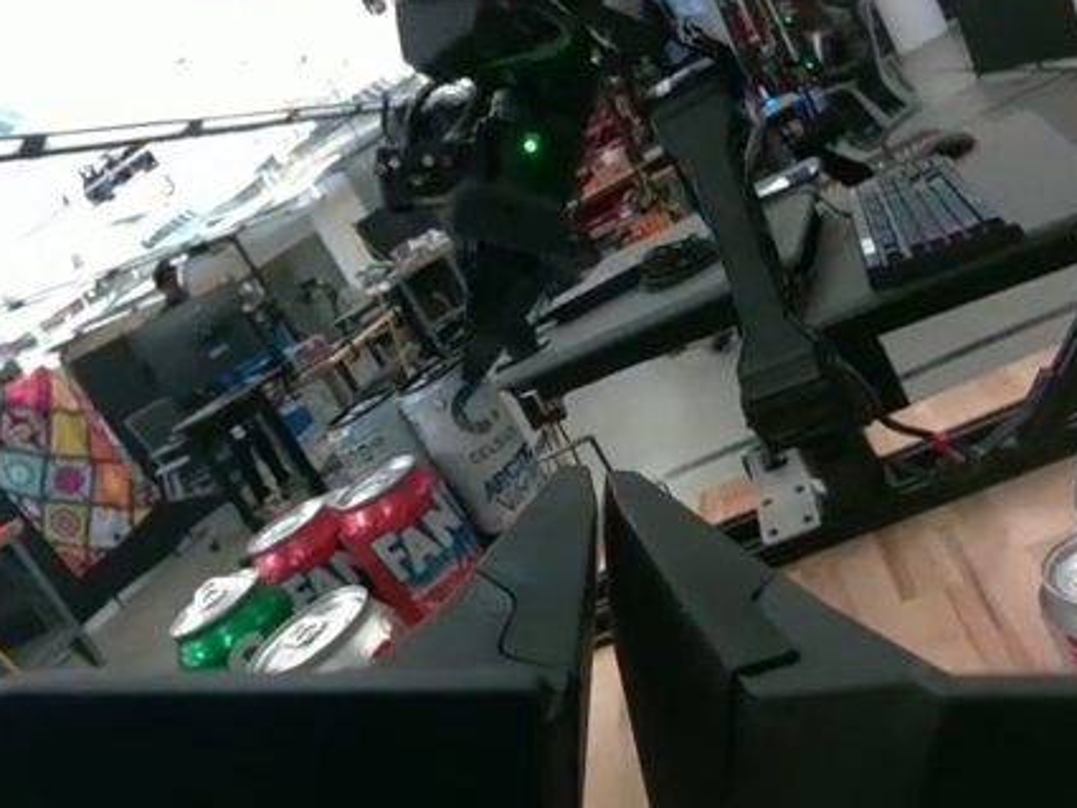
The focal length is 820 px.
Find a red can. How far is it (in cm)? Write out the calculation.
Location: (406, 530)
Edge pixels: (363, 569), (454, 504)
Span in the image = √((454 − 363)² + (569 − 504)²) = 112 px
Real span ≈ 6.3 cm
Distance = focal length × real span / span in the image = 820 × 6.3 / 112 = 46.1 cm
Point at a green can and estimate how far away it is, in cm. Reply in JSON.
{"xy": [239, 609], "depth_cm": 41.6}
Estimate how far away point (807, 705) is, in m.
0.049
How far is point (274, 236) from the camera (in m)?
5.028
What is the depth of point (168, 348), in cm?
419.6
